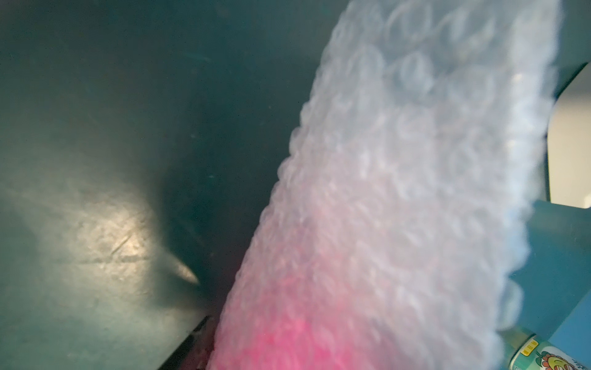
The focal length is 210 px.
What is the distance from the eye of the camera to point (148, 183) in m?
0.075

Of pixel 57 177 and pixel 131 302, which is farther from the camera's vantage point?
pixel 131 302

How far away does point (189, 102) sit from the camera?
72 millimetres

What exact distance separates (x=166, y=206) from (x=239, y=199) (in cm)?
2.8

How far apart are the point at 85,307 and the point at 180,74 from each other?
3.59 inches

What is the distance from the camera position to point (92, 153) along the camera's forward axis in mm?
67

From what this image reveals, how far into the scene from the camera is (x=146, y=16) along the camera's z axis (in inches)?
2.41

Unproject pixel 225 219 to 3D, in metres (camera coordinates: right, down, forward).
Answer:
(-0.029, 0.013, 0.090)

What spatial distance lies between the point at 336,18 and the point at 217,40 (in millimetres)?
47

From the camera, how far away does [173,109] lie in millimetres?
71

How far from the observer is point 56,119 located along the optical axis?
0.201 ft

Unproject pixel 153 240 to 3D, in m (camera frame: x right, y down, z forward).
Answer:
(-0.055, 0.019, 0.082)

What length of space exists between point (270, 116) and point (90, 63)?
56 millimetres

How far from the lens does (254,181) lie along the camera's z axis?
0.293 ft

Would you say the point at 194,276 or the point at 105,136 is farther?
the point at 194,276

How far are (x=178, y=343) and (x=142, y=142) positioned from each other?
9.1 cm

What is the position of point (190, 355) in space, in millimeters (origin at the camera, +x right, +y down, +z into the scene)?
(-33, 51, 67)

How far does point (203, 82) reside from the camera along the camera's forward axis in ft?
0.235

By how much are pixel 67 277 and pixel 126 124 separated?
5.8 cm

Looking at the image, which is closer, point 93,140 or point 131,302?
point 93,140

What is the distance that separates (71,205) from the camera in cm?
6.9
